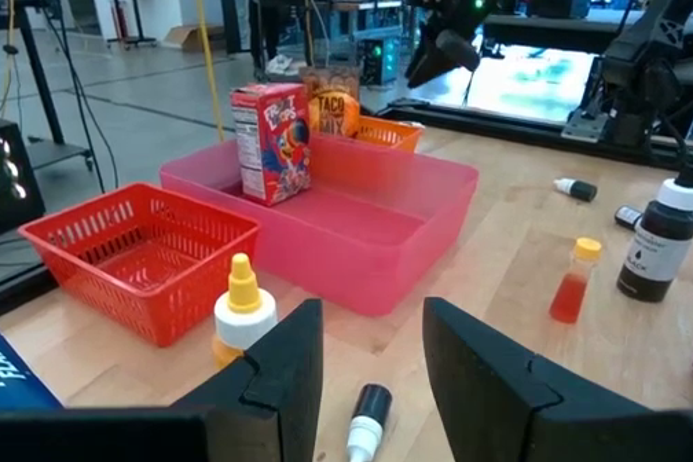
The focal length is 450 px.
Operator: Would the dark bottle at pixel x=670, y=222 take up more of the picture if it were relocated to the yellow-capped bottle at pixel x=245, y=308's position?
Robot: yes
Operator: If the dark bottle at pixel x=670, y=222 gets picked up only if it is not closer to the camera than the yellow-capped bottle at pixel x=245, y=308, does the dark bottle at pixel x=670, y=222 get picked up?
Robot: yes
Operator: If the box drawn around the dark bottle at pixel x=670, y=222 is expanded until it covers the yellow-capped bottle at pixel x=245, y=308 too, which vertical edge of the box stays where it was, the left or right one?
Robot: right
Operator: Which of the yellow-capped bottle at pixel x=245, y=308 or the tiny orange bottle at pixel x=565, y=307 would come nearer the other if slid leftward in the camera's view?
Robot: the tiny orange bottle
Operator: Rotate the picture 90 degrees clockwise: which edge, bottom or top, is the dark bottle at pixel x=670, y=222 now closer to?
Robot: bottom
